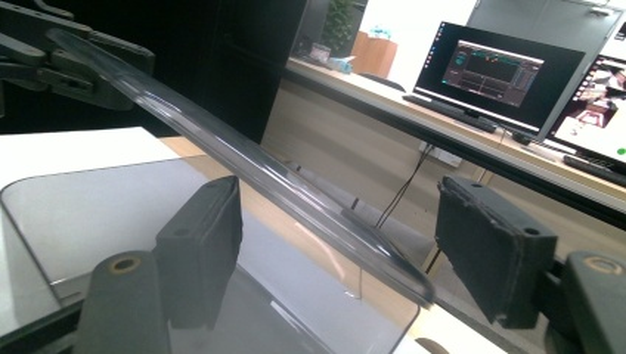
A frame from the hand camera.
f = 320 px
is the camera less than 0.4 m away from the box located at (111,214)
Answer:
Yes
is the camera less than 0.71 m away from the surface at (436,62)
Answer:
No
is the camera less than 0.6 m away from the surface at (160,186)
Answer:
Yes
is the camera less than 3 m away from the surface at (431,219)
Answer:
Yes
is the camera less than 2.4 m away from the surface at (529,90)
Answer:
Yes
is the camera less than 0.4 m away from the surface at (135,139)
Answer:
No
